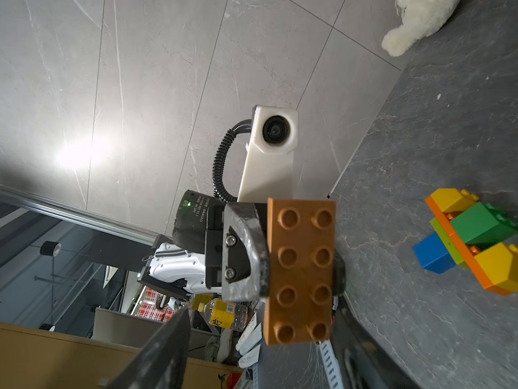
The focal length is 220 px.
gripper tip distance to the brown brick at (x=301, y=269) (centimeters): 2.5
